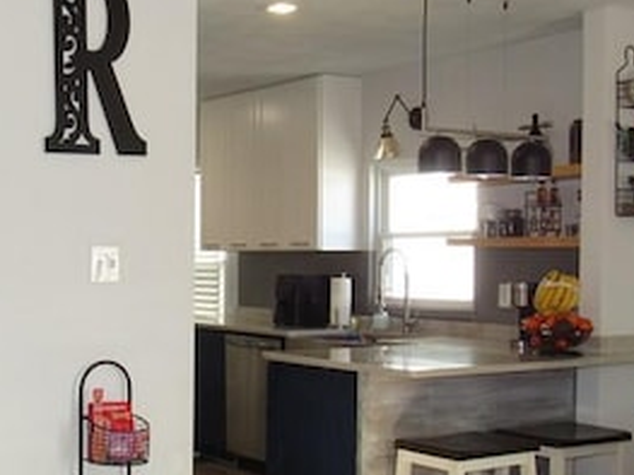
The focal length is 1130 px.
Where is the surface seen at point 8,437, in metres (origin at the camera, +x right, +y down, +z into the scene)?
(-0.91, 0.59, 3.23)

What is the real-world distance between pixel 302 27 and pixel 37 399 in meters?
2.69

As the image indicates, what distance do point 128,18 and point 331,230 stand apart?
337 cm

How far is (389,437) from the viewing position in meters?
4.46

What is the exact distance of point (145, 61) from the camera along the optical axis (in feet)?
11.5

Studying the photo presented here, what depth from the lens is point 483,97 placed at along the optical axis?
614 cm

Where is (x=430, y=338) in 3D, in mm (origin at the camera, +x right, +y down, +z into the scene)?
(610, 554, 6201)

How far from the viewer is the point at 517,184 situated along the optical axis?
5.86 metres

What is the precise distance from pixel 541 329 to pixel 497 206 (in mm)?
1314

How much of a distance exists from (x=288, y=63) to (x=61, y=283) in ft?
10.8

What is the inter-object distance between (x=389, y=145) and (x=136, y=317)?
171 centimetres

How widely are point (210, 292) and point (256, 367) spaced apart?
4.80 ft

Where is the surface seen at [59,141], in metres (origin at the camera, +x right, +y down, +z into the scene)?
(-0.77, -0.29, 3.31)

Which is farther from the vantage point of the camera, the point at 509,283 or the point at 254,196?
the point at 254,196

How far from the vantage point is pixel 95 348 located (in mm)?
3405

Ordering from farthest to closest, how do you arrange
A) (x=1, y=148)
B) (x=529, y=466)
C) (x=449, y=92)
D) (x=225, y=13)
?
(x=449, y=92), (x=225, y=13), (x=529, y=466), (x=1, y=148)

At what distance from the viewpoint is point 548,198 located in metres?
5.61

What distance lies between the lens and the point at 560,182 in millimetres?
5715

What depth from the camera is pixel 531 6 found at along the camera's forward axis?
505cm

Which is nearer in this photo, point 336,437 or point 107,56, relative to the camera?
point 107,56

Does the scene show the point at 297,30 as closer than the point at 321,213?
Yes

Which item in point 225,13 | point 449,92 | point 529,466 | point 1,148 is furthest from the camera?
point 449,92

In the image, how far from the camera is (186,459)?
3.62 meters
